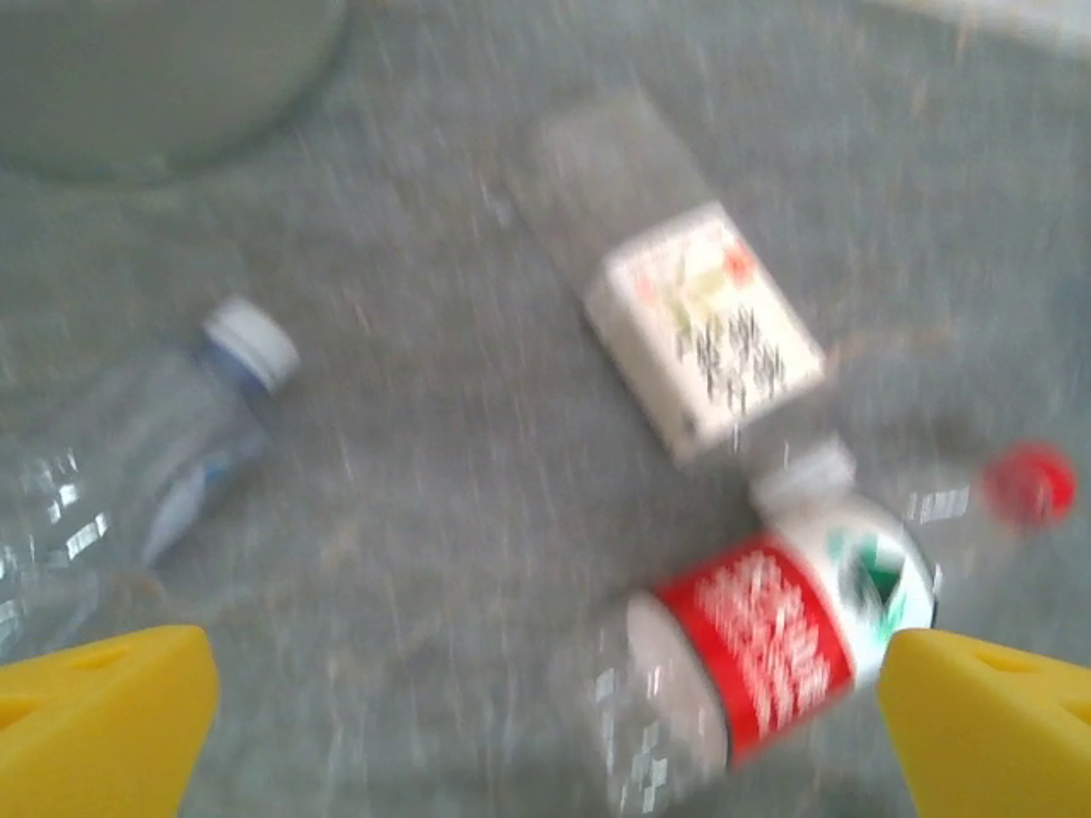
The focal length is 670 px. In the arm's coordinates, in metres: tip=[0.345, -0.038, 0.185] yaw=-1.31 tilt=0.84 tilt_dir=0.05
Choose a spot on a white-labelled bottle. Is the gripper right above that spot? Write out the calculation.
White-labelled bottle: pixel (699, 324)
Spot straight below the gripper: (452, 665)
Offset right in the image ≈ 0.088 m
Offset up in the image ≈ 0.124 m
Image right, in the arm's axes = (cos(yaw), sin(yaw)) = (cos(-1.31), sin(-1.31)) = (0.258, -0.966)
Image up, in the arm's axes = (-sin(yaw), cos(yaw)) = (0.966, 0.258)
Move = offset right × image right + offset up × image up = 0.088 × (0.258, -0.966) + 0.124 × (0.966, 0.258) = (0.142, -0.053) m
New position = tip + move = (0.345, -0.038) + (0.142, -0.053) = (0.487, -0.091) m
Length of the move = √(0.142² + (-0.053)²) = 0.152 m
Lined up (within 0.02 m)? 0.152 ≥ 0.02, so no
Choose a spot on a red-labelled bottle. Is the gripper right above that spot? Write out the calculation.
Red-labelled bottle: pixel (769, 638)
Spot straight below the gripper: (452, 665)
Offset right in the image ≈ 0.095 m
Offset up in the image ≈ 0.007 m
Image right, in the arm's axes = (cos(yaw), sin(yaw)) = (cos(-1.31), sin(-1.31)) = (0.258, -0.966)
Image up, in the arm's axes = (-sin(yaw), cos(yaw)) = (0.966, 0.258)
Move = offset right × image right + offset up × image up = 0.095 × (0.258, -0.966) + 0.007 × (0.966, 0.258) = (0.031, -0.090) m
New position = tip + move = (0.345, -0.038) + (0.031, -0.090) = (0.376, -0.128) m
Length of the move = √(0.031² + (-0.090)²) = 0.095 m
Lined up (within 0.02 m)? 0.095 ≥ 0.02, so no
